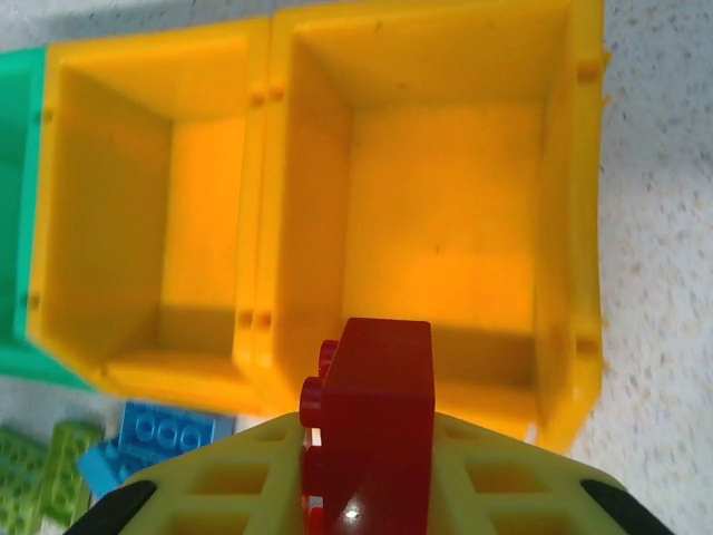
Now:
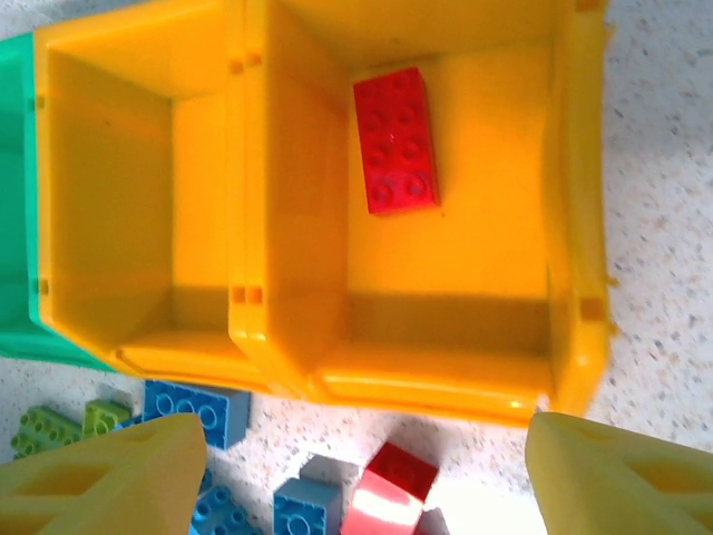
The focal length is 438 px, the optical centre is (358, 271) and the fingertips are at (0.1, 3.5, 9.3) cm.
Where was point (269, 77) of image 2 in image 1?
[289, 113]
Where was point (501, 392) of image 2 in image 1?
[492, 423]
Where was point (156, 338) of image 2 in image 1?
[142, 357]
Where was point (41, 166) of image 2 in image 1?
[43, 179]
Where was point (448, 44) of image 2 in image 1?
[449, 93]
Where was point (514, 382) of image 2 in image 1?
[503, 413]
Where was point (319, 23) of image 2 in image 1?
[334, 66]
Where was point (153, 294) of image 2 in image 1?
[140, 312]
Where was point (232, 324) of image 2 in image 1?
[236, 347]
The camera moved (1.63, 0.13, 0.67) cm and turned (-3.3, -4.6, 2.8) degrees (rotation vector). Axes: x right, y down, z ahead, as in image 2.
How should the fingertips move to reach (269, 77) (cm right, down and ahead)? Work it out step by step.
Same point in image 1: (289, 113)
Lens distortion: small
Without the rotation = (289, 113) rotated by (3.3, 4.6, -2.8) degrees = (315, 88)
Disparity in x = 315 - 269 = 46 px
Pixels from centre = 315 - 358 = -43 px
Depth = (focal length · move right - pixels from centre · move ahead) / disparity = (438 · 1.63 - (-43) · 0.67) / 46 = (713.94 - (-28.81)) / 46 = 742.75 / 46 = 16.1 cm
Right of the camera = (x - centre x) · depth / focal length = (269 - 358) · 16.1 / 438 = -3.3 cm
Down from the camera = (y - centre y) · depth / focal length = (77 - 271) · 16.1 / 438 = -7.1 cm
From the fingertips = (right, down, depth) - fingertips = (-3.3, -7.1, 16.1) - (0.1, 3.5, 9.3) = (-3.4, -10.6, 6.8) cm
Would the fingertips close on that exact spot? no
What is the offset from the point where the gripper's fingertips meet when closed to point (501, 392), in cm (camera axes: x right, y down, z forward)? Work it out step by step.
Same point in image 1: (492, 423)
Lens distortion: small
Without the rotation = (492, 423) rotated by (3.3, 4.6, -2.8) degrees = (536, 392)
Disparity in x = 536 - 501 = 35 px
Pixels from centre = 536 - 358 = 178 px
Depth = (focal length · move right - pixels from centre · move ahead) / disparity = (438 · 1.63 - 178 · 0.67) / 35 = (713.94 - 119.26) / 35 = 594.68 / 35 = 17.0 cm
Right of the camera = (x - centre x) · depth / focal length = (501 - 358) · 17.0 / 438 = 5.6 cm
Down from the camera = (y - centre y) · depth / focal length = (392 - 271) · 17.0 / 438 = 4.7 cm
From the fingertips = (right, down, depth) - fingertips = (5.6, 4.7, 17.0) - (0.1, 3.5, 9.3) = (5.5, 1.2, 7.7) cm
Would the fingertips close on that exact spot? no
